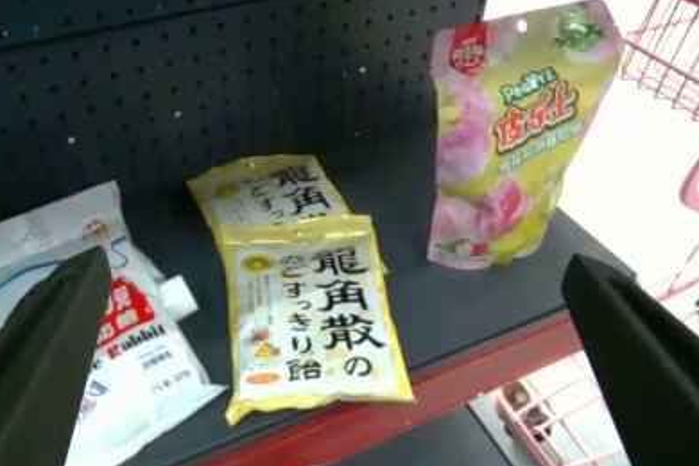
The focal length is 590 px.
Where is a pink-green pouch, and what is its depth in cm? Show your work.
Location: (511, 128)
Endpoints: (523, 256), (527, 10)
Span in pixels = √((527 − 523)² + (256 − 10)²) = 246 px
Physical span ≈ 19.9 cm
Depth = focal length × physical span ÷ span in pixels = 590 × 19.9 ÷ 246 = 47.7 cm
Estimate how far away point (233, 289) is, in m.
0.474
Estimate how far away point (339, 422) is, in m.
0.421
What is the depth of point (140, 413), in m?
0.402
